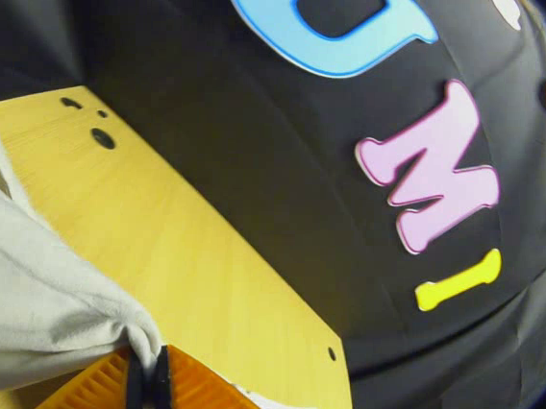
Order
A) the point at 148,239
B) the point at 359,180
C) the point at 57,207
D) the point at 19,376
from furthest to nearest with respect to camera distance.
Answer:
the point at 359,180
the point at 148,239
the point at 57,207
the point at 19,376

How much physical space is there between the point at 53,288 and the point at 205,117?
1.693ft

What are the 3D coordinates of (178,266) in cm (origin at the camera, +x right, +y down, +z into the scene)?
(-14.2, 10.9, 44.7)

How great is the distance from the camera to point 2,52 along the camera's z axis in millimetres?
407

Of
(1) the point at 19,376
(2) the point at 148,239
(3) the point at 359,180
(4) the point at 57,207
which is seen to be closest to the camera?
(1) the point at 19,376

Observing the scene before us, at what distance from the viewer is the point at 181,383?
0.093m

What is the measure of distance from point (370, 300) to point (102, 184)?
76.4 centimetres

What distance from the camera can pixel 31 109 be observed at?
354 mm

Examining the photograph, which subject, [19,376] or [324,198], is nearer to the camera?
[19,376]

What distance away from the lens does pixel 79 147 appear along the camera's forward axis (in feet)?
1.350

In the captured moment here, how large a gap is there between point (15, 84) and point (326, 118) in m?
0.703

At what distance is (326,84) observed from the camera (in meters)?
0.496

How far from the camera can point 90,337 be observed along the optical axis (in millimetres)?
101

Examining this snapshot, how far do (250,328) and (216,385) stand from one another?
475 millimetres

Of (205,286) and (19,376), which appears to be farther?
(205,286)

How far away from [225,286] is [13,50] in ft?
2.456

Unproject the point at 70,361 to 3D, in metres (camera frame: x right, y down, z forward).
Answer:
(-0.078, 0.078, 0.093)

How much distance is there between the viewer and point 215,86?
52.5 centimetres

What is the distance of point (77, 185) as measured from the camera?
1.146ft

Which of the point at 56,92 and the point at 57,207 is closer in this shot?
the point at 57,207

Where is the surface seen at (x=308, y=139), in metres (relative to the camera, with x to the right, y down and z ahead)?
(0.070, -0.131, 0.557)

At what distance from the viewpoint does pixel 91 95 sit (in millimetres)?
577

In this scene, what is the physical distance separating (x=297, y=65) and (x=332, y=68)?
6.0 centimetres
